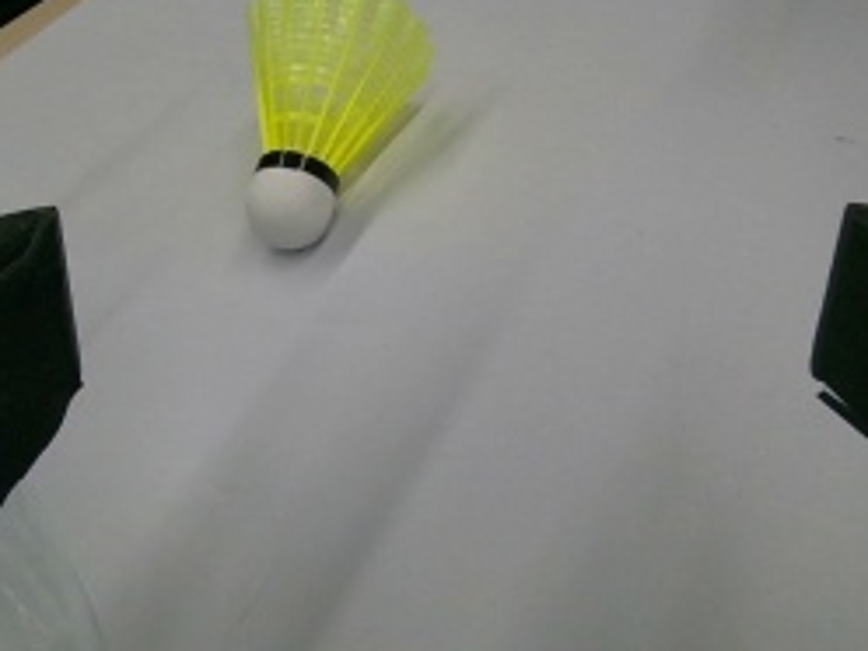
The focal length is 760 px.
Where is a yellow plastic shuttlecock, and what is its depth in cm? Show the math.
Location: (344, 47)
Edge pixels: (260, 108), (407, 108)
Apparent size = 407 − 260 = 147 px
Physical size ≈ 5.0 cm
Depth = focal length × physical size ÷ apparent size = 760 × 5.0 ÷ 147 = 25.9 cm
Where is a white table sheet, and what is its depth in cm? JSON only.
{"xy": [460, 432], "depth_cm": 17.7}
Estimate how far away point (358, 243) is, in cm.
23.2
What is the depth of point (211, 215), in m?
0.257
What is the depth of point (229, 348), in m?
0.211
